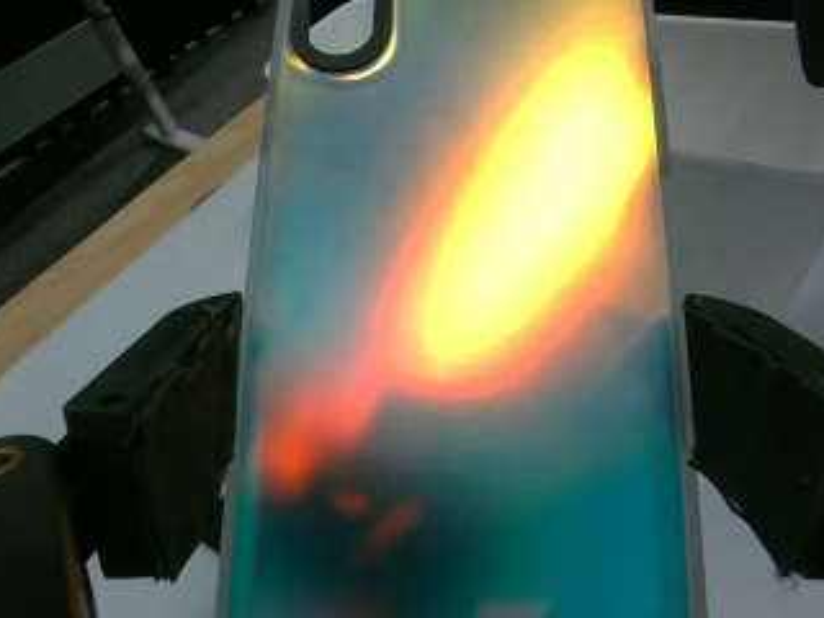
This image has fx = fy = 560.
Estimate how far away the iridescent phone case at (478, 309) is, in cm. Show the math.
Real span ≈ 6.3 cm
Edges: (248, 309), (668, 309)
Apparent span = 668 - 248 = 420 px
Depth = focal length * real span / apparent span = 560 * 6.3 / 420 = 8.4 cm
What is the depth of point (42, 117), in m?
1.488
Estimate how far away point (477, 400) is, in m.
0.081
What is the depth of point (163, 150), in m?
1.752
